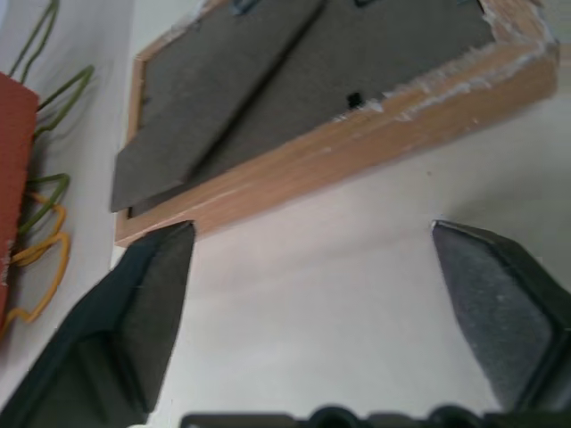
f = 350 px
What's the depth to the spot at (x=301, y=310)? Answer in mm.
around 120 millimeters
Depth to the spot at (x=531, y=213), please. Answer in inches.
around 3.6 inches
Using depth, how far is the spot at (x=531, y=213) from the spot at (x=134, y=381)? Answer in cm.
around 10.0 centimeters
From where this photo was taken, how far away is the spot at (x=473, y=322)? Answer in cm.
around 8.1 centimeters
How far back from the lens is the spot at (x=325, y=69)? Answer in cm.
around 11.8 centimeters
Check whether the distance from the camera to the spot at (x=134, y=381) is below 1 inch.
no
